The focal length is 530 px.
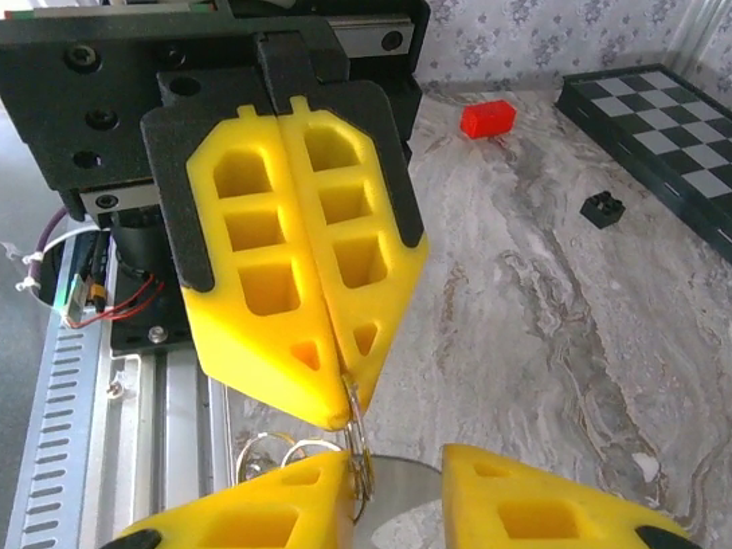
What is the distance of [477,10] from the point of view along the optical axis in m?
0.691

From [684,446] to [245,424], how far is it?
329 mm

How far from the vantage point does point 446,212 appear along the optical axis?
0.545 metres

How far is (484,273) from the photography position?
49.1cm

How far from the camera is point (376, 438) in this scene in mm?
377

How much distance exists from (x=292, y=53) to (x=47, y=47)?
0.048m

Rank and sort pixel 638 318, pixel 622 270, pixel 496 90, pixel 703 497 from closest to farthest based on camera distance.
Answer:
pixel 703 497
pixel 638 318
pixel 622 270
pixel 496 90

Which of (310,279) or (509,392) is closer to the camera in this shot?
(310,279)

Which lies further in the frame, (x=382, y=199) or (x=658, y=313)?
(x=658, y=313)

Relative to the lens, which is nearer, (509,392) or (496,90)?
(509,392)

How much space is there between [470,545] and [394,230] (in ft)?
0.211

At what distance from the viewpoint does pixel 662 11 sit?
75.4cm

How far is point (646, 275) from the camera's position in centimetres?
50.4

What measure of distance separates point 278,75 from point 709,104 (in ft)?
2.457

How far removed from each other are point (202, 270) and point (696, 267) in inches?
21.89

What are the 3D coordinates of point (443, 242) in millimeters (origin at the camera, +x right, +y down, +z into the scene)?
(77, -32, 515)

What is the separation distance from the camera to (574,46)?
30.18 inches

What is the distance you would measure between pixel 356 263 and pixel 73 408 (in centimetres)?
35.0

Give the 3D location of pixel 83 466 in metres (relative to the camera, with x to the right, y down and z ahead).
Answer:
(-0.186, 0.127, 0.353)

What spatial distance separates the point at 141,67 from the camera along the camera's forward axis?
11.5 cm

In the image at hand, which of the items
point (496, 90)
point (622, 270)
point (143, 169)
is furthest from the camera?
point (496, 90)

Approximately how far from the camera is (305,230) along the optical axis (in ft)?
0.347

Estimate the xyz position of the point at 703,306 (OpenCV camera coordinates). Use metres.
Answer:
(0.322, 0.031, 0.481)
